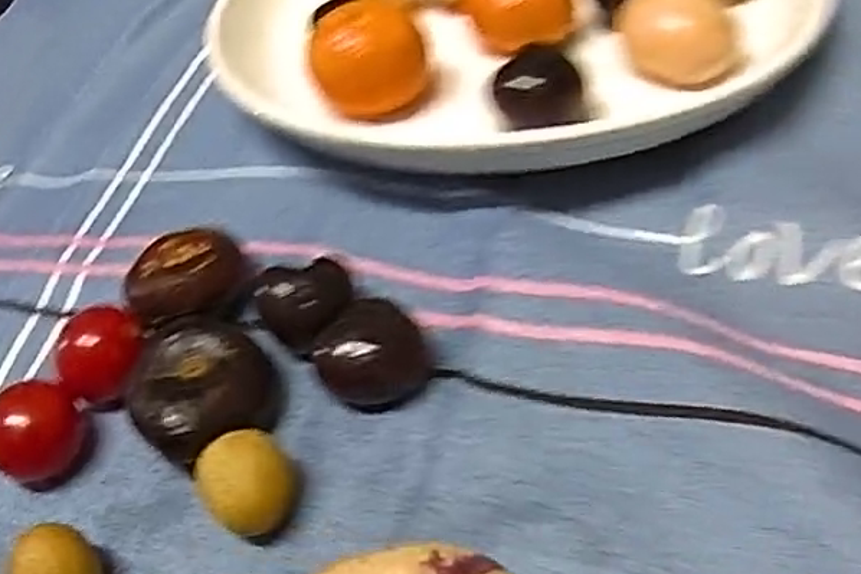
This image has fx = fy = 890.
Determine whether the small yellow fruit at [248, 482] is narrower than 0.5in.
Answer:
no
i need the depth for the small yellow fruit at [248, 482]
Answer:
The small yellow fruit at [248, 482] sits about 0.221m away.
